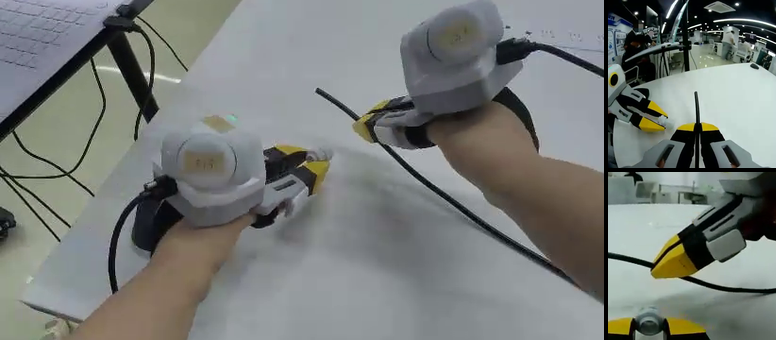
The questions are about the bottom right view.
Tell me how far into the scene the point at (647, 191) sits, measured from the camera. ~290.1 cm
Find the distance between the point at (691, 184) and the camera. ~361.6 cm
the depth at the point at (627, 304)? ~16.9 cm
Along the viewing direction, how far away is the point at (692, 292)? ~21.5 cm
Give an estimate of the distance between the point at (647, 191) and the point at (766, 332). ~320.4 cm
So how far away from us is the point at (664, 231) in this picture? ~47.1 cm
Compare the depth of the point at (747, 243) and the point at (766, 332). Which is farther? the point at (747, 243)
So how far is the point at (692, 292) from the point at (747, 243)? ~32.9 cm
